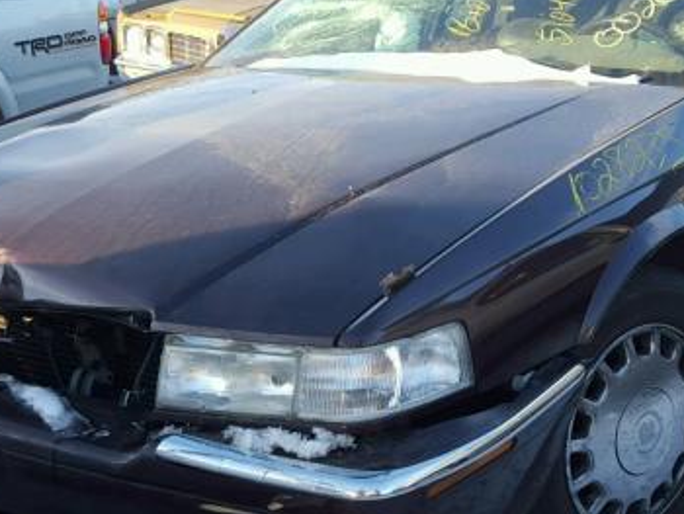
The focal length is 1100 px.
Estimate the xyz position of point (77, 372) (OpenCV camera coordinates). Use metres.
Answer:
(-0.52, 0.23, 2.19)

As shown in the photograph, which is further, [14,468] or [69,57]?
[69,57]

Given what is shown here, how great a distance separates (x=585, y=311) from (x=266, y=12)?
2.13 m

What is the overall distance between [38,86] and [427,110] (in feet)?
10.8

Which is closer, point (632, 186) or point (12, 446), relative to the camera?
point (12, 446)

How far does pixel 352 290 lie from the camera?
1.98 m

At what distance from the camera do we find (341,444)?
1944mm

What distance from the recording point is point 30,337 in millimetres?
2245

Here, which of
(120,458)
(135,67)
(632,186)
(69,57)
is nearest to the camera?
(120,458)

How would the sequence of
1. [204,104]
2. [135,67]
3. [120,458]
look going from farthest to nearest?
1. [135,67]
2. [204,104]
3. [120,458]

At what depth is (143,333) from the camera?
6.95 feet

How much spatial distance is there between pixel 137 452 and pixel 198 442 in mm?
111

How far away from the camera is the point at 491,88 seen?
9.64 feet

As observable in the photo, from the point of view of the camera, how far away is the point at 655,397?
261 cm

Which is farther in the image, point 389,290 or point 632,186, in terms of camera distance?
point 632,186

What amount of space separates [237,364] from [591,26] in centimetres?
173

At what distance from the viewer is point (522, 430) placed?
2.07 meters

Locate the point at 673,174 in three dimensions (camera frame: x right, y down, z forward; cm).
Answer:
(78, -19, 259)

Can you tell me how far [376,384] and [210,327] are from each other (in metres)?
0.31

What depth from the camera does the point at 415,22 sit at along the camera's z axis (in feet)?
11.3

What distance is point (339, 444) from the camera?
6.38 ft

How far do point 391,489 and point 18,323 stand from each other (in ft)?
2.91

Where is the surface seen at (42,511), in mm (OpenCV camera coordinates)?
(-566, 479, 2095)
